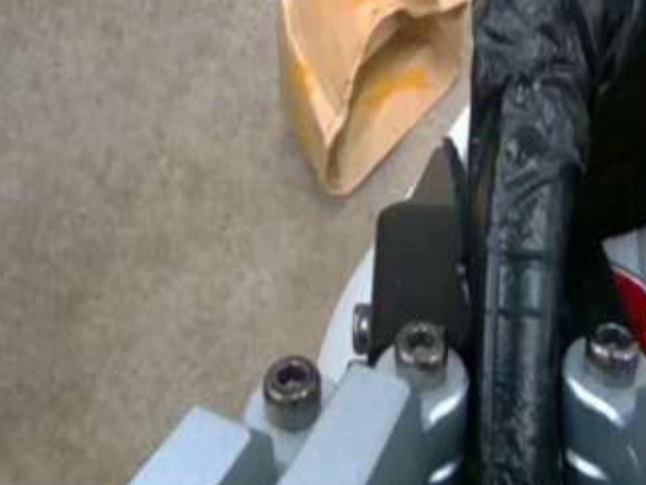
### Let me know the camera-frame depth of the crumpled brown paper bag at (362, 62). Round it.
It's roughly 51 cm from the lens.

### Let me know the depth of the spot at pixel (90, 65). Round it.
It's roughly 53 cm from the lens.

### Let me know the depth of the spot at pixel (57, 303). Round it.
It's roughly 47 cm from the lens.

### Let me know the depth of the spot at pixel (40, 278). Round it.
It's roughly 47 cm from the lens.

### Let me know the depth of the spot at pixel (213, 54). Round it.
It's roughly 54 cm from the lens.

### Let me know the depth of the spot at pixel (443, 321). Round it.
It's roughly 10 cm from the lens.

